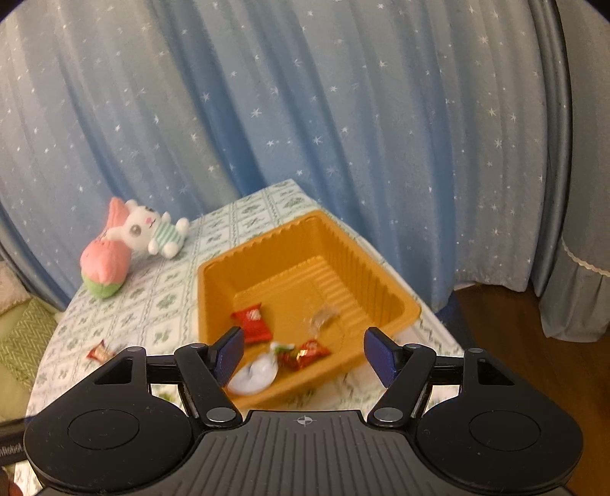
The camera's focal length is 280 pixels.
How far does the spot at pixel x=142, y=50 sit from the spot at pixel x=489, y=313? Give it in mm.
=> 1568
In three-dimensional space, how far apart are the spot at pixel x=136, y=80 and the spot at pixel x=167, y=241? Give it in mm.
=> 539
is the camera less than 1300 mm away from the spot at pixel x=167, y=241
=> Yes.
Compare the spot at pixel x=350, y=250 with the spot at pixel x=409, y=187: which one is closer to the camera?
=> spot at pixel x=350, y=250
